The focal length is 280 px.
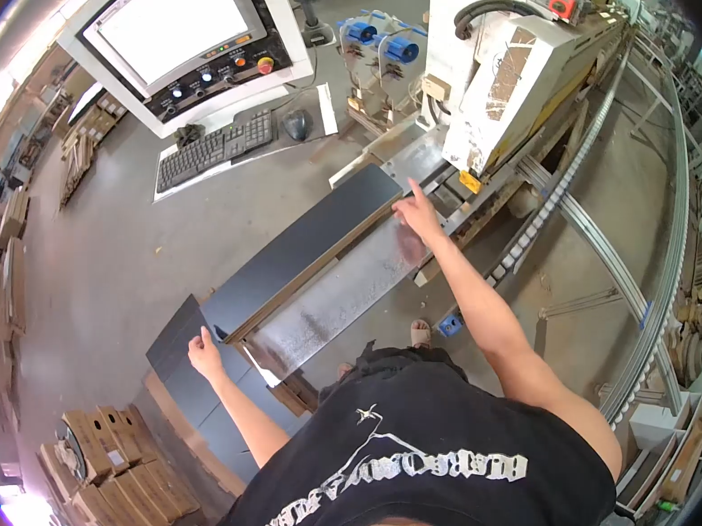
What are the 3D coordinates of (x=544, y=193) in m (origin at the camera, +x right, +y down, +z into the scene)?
(0.672, -0.243, 0.765)

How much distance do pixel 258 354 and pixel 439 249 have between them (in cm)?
49.5

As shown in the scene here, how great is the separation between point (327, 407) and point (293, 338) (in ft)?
0.963

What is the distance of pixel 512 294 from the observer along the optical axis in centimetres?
153.6

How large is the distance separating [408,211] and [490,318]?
261 mm

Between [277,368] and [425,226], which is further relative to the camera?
[277,368]

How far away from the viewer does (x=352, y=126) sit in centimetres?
176.8

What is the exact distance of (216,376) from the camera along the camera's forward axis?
472 millimetres

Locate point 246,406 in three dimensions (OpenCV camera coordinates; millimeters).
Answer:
(-196, 270, 443)

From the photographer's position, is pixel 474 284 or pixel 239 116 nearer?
pixel 474 284

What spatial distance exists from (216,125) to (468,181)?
774 millimetres

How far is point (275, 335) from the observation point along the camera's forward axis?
64.7 centimetres

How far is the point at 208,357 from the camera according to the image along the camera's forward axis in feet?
1.629

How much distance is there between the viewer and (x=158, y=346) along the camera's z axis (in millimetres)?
1292

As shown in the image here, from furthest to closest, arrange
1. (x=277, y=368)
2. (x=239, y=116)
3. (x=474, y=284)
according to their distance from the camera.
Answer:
(x=239, y=116) → (x=277, y=368) → (x=474, y=284)

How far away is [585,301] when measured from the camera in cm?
118.9

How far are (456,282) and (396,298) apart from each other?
1.137m

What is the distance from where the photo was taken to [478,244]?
179.6 centimetres

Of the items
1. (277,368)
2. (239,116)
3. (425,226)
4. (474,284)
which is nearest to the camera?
(474,284)

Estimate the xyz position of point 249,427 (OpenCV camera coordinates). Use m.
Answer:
(-0.189, 0.307, 0.423)

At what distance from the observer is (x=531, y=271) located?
1480 mm

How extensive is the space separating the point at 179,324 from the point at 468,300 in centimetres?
146.7
